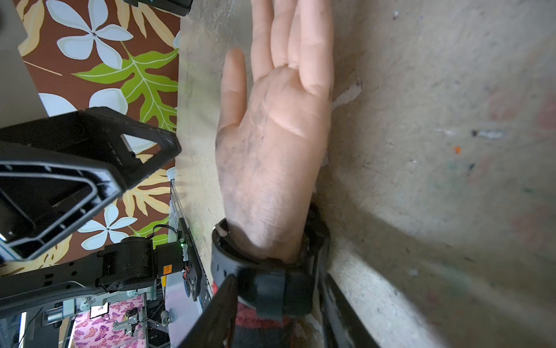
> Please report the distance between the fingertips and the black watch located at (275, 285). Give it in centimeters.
0.7 centimeters
